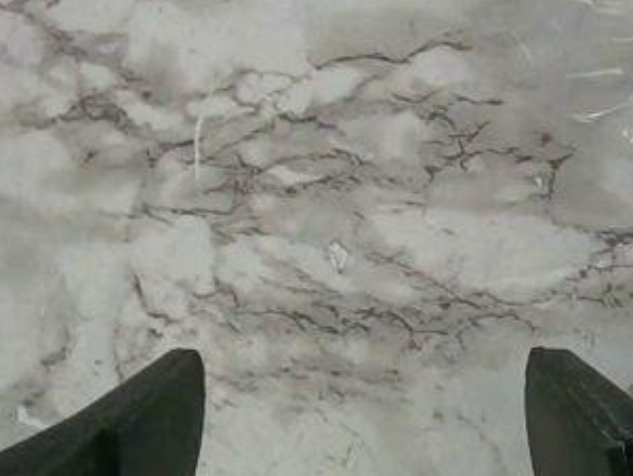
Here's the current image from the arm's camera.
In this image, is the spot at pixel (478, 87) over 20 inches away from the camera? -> No
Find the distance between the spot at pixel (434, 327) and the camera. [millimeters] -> 260 millimeters
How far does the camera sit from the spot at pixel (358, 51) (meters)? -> 0.293 meters
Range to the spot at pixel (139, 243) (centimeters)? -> 33.3 centimeters
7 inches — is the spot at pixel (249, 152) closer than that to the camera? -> No
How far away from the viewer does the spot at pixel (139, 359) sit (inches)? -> 12.7 inches
